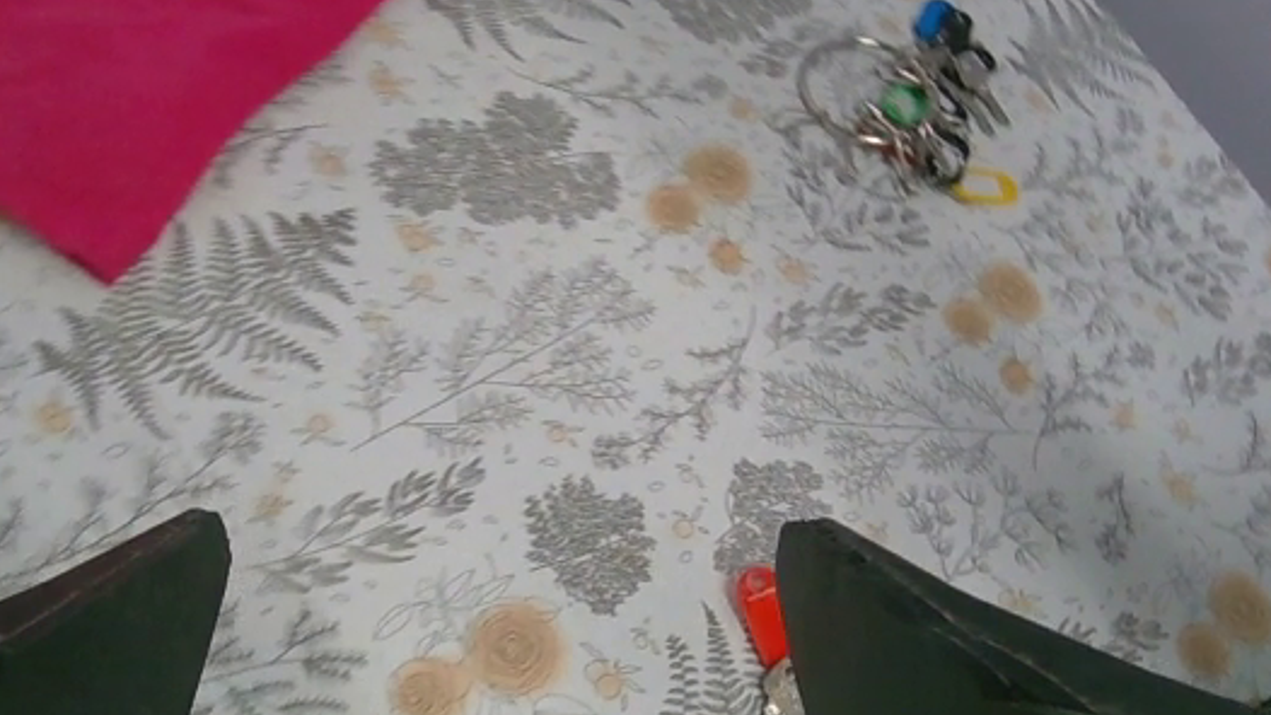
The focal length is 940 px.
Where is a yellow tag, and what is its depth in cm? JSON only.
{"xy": [1006, 192], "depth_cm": 56.8}
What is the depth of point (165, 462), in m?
0.390
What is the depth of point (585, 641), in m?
0.400
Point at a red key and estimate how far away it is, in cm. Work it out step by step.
Position in the image: (764, 638)
Opposite edges: (751, 566), (770, 668)
Apparent size = √((770 − 751)² + (668 − 566)²) = 104 px
Actual size ≈ 4.5 cm
Distance from the camera = focal length × actual size ÷ apparent size = 940 × 4.5 ÷ 104 = 40.7 cm
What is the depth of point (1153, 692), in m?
0.081
